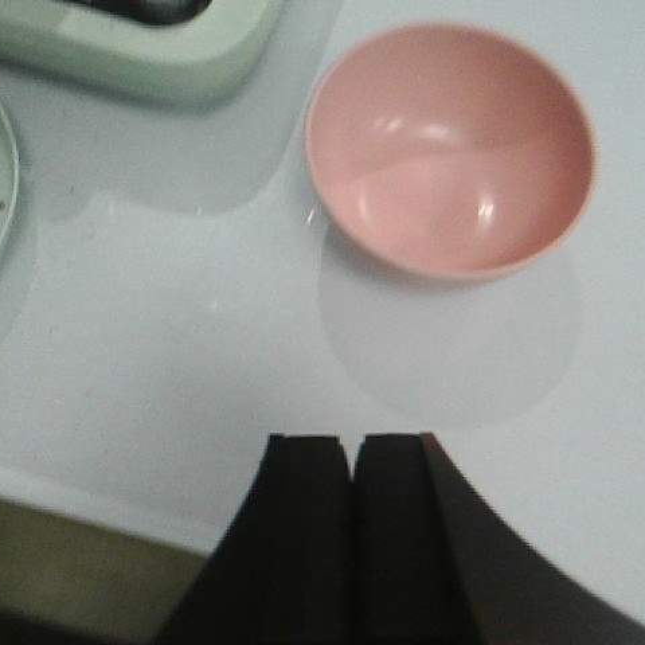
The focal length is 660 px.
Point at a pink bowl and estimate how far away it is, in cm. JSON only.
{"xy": [449, 151], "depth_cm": 35.0}
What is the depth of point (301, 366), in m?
0.33
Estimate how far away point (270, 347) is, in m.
0.33
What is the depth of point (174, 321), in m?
0.33
